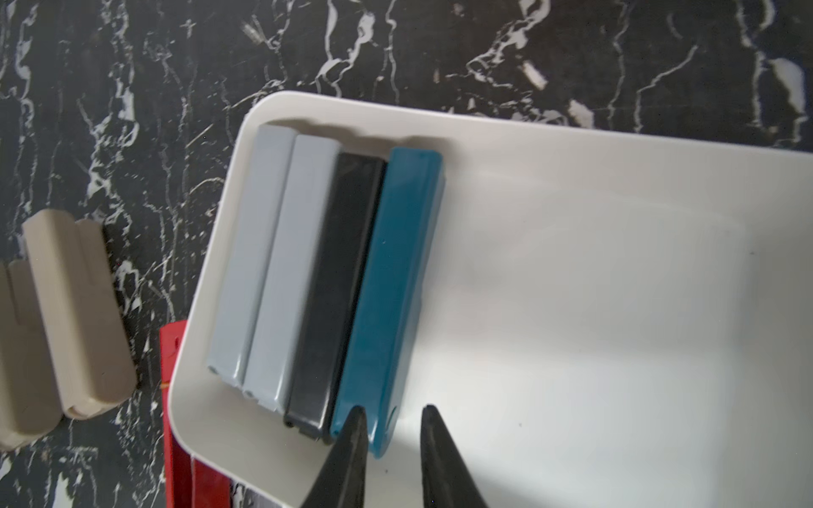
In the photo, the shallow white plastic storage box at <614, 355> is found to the right of the gripper.
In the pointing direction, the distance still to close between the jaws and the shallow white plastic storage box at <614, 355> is 0.04 metres.
